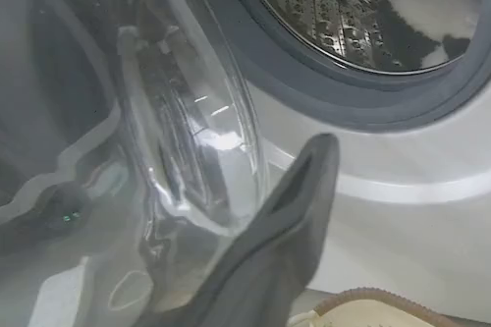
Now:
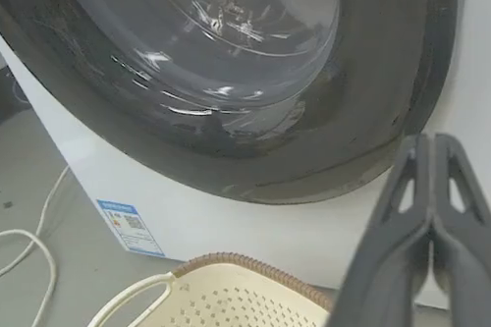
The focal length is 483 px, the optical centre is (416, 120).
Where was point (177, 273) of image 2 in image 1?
[319, 311]
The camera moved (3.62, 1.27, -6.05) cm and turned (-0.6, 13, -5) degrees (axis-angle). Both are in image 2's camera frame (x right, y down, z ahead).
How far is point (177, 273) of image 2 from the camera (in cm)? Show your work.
Same point in image 1: (319, 311)
Lens distortion: small
Corrected for the turn = (319, 311) rotated by (0.6, -13, 5) degrees = (180, 305)
Disparity in y = 305 − 273 = 32 px
Pixels from centre = 305 − 120 = 185 px
Depth = (focal length × move down − pixels from centre × move ahead) / disparity = (483 × 1.27 − 185 × (-6.05)) / 32 = (613.41 − (-1119.25)) / 32 = 1732.66 / 32 = 54.1 cm
